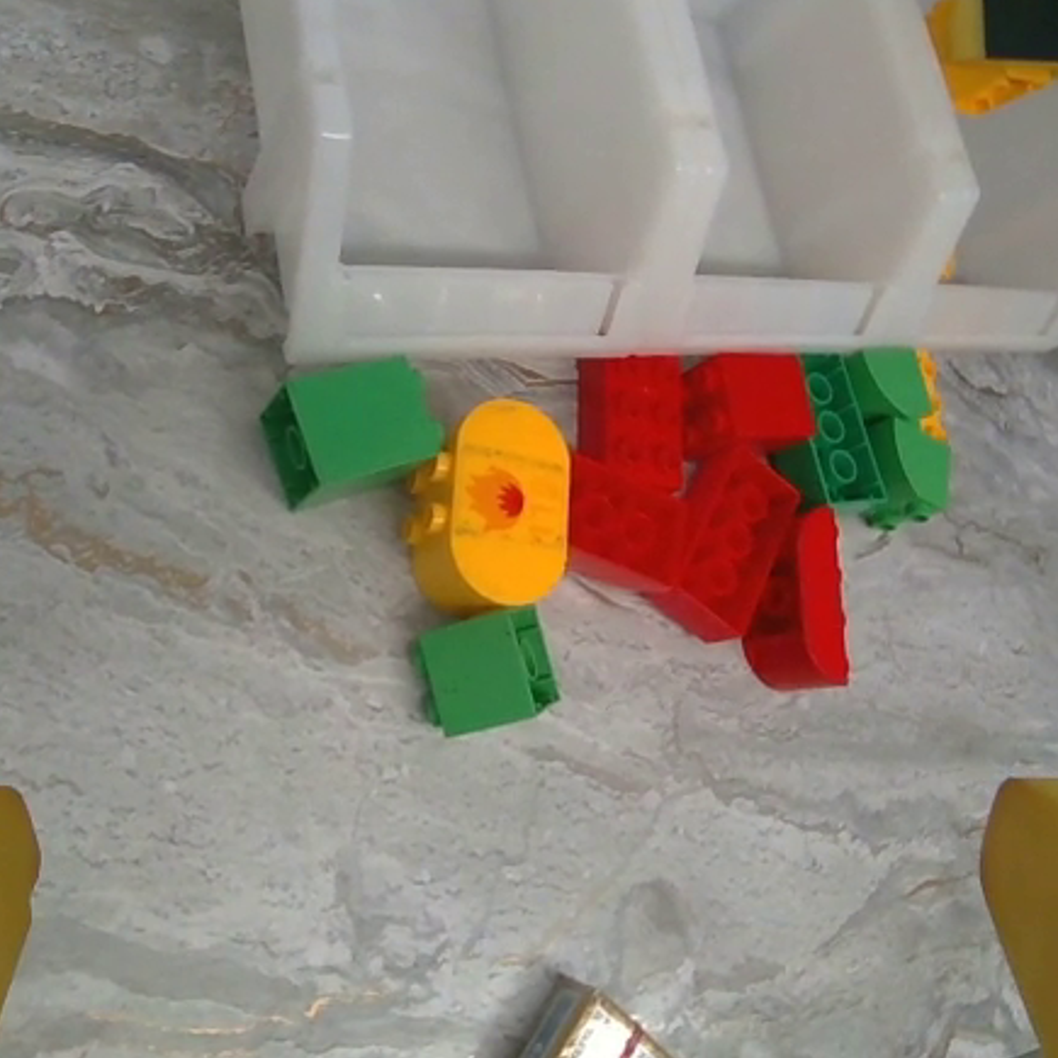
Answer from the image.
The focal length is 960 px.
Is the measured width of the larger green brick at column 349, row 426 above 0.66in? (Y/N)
Y.

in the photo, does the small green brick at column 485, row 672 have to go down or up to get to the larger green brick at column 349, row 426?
Up.

